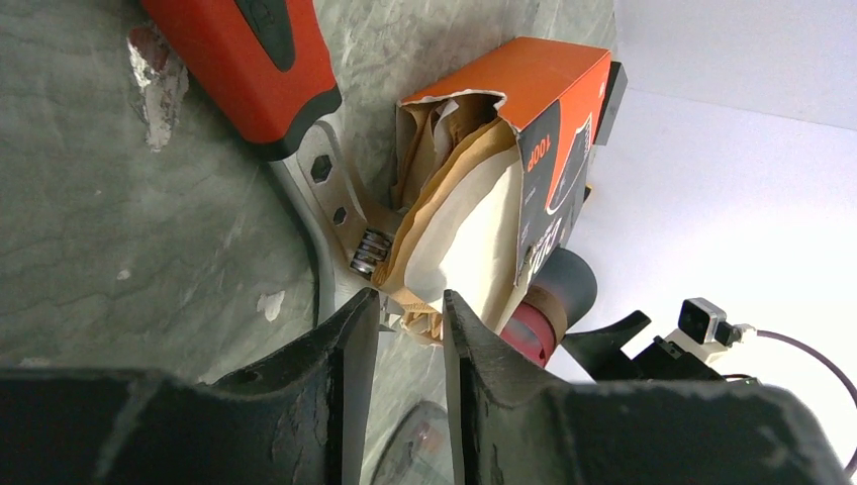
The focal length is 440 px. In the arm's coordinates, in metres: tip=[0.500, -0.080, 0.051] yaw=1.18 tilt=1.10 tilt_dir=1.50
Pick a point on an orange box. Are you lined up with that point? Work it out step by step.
Orange box: pixel (546, 86)
Going straight down, the gripper lands at: (409, 296)
Offset right in the image ≈ 0.087 m
Offset up in the image ≈ 0.052 m
Image right, in the arm's axes = (cos(yaw), sin(yaw)) = (cos(1.18), sin(1.18)) = (0.381, 0.925)
Image up, in the arm's axes = (-sin(yaw), cos(yaw)) = (-0.925, 0.381)
Move = offset right × image right + offset up × image up = 0.087 × (0.381, 0.925) + 0.052 × (-0.925, 0.381) = (-0.015, 0.100) m
New position = tip + move = (0.500, -0.080) + (-0.015, 0.100) = (0.485, 0.020) m
Length of the move = √((-0.015)² + 0.100²) = 0.101 m
Lined up (within 0.02 m)? 0.101 ≥ 0.02, so no
